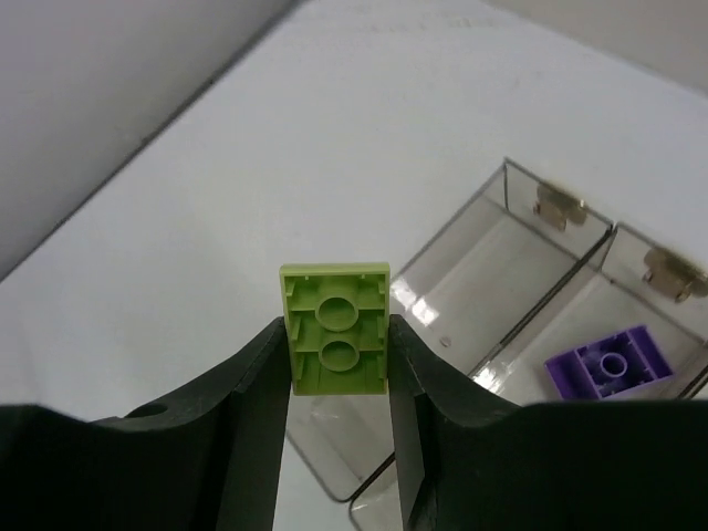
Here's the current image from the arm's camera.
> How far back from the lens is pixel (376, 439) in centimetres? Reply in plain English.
The distance from the camera to pixel (376, 439) is 30.8 centimeters.
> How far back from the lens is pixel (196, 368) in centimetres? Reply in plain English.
The distance from the camera to pixel (196, 368) is 37.8 centimeters.
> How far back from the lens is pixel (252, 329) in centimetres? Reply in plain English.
The distance from the camera to pixel (252, 329) is 37.5 centimeters.
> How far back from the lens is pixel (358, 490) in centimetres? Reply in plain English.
The distance from the camera to pixel (358, 490) is 25.1 centimeters.
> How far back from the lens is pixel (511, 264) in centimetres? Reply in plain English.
The distance from the camera to pixel (511, 264) is 32.4 centimeters.
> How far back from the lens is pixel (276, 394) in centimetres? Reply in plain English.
The distance from the camera to pixel (276, 394) is 11.0 centimeters.
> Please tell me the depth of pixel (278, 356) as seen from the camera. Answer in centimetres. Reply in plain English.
The depth at pixel (278, 356) is 11.5 centimeters.
